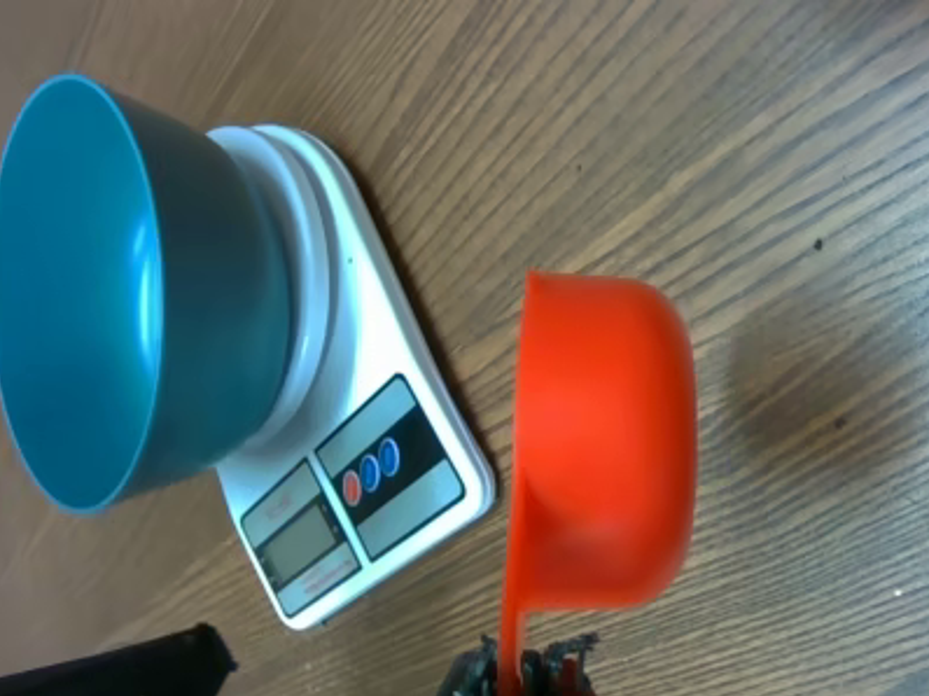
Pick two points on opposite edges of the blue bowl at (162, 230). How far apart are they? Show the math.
True size ≈ 13.3 cm
Edge pixels: (141, 106), (141, 489)
Apparent size = 489 − 106 = 383 px
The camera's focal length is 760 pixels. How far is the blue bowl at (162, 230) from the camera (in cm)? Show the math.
Distance from the camera = focal length × true size ÷ apparent size = 760 × 13.3 ÷ 383 = 26.4 cm
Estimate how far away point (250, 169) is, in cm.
31.1
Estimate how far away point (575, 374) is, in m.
0.118
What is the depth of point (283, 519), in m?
0.350
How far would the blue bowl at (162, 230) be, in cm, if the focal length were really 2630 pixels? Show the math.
Distance from the camera = focal length × true size ÷ apparent size = 2630 × 13.3 ÷ 383 = 91.3 cm
